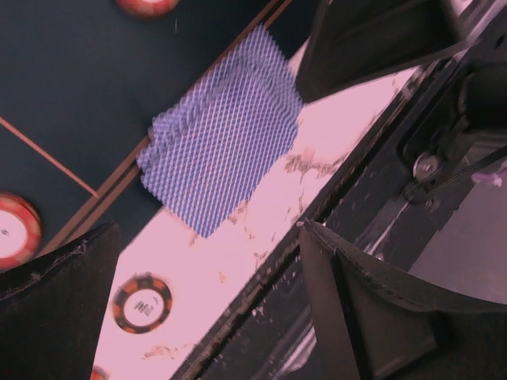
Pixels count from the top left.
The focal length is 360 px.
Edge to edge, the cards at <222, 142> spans 7.6 cm.
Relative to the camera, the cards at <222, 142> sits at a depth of 23.9 cm.
